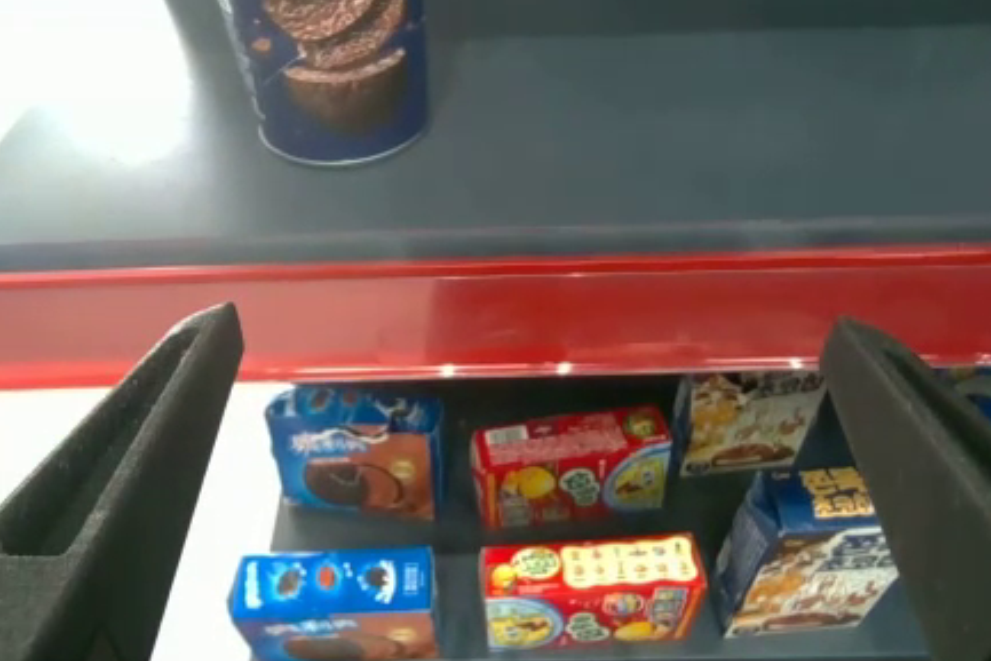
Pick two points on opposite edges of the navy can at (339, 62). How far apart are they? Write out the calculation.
Physical size ≈ 6.1 cm
Opposite edges: (241, 62), (424, 62)
Size in pixels = 424 - 241 = 183 px
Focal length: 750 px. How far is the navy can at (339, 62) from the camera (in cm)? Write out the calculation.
Distance = focal length × physical size / size in pixels = 750 × 6.1 / 183 = 25.0 cm
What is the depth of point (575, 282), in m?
0.236
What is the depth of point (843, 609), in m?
0.525
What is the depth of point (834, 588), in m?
0.500
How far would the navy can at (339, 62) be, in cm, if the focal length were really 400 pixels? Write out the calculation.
Distance = focal length × physical size / size in pixels = 400 × 6.1 / 183 = 13.3 cm
